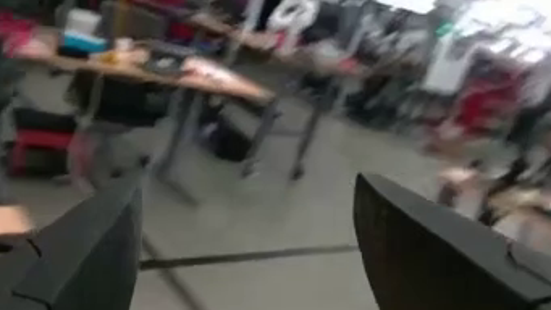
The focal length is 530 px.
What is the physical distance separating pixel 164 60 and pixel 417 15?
3.614 m

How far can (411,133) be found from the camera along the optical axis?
582.9 centimetres

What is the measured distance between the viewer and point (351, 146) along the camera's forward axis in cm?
574.6

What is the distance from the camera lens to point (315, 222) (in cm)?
369.4

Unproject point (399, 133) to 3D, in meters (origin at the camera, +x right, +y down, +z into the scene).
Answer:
(1.315, -0.252, 5.922)

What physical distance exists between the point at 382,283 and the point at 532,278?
0.032m

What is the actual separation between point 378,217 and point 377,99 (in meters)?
6.004

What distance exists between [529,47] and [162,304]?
4396 mm

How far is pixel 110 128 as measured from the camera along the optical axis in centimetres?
293.3

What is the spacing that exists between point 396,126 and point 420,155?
1.350ft

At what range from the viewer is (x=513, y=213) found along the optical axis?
2367 mm

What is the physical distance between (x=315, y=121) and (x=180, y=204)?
68.75 inches

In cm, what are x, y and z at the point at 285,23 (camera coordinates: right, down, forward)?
(6.0, -94.0, 370.3)

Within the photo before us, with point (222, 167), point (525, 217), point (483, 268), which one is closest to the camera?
point (483, 268)

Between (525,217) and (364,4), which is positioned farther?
(364,4)

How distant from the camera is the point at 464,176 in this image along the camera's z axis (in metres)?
2.637

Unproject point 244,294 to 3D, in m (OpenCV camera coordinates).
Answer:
(-0.157, 0.657, 2.546)

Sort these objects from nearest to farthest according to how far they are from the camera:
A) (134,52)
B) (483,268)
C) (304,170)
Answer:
(483,268) → (134,52) → (304,170)

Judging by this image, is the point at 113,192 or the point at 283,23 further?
the point at 283,23

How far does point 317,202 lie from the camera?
4.078 m

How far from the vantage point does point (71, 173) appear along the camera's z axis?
280.4 centimetres

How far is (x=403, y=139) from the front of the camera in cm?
599.2

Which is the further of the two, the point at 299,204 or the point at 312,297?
the point at 299,204
